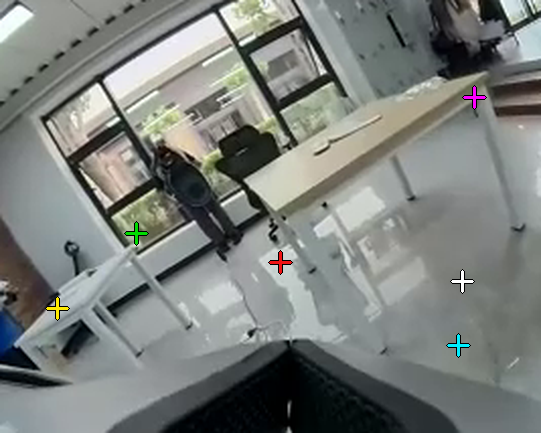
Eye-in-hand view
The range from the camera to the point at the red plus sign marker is 235 centimetres.
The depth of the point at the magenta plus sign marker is 96 centimetres.
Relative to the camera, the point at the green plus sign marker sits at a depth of 386 centimetres.
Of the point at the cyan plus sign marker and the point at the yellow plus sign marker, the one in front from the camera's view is the point at the cyan plus sign marker.
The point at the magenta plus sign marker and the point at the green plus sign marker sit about 389 centimetres from each other.
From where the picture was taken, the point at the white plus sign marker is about 113 centimetres away.
